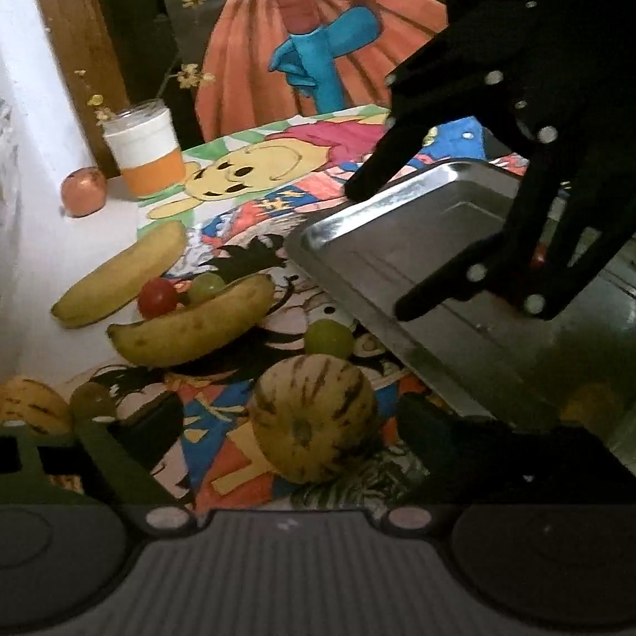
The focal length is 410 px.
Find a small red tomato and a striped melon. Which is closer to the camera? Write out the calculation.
Small red tomato: at (156, 300), depth ≈ 27.1 cm
Striped melon: at (314, 405), depth ≈ 14.6 cm
Depths: 14.6 < 27.1
Closer: striped melon
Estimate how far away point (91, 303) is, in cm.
29.0
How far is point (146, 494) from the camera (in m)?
0.066
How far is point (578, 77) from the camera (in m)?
0.115
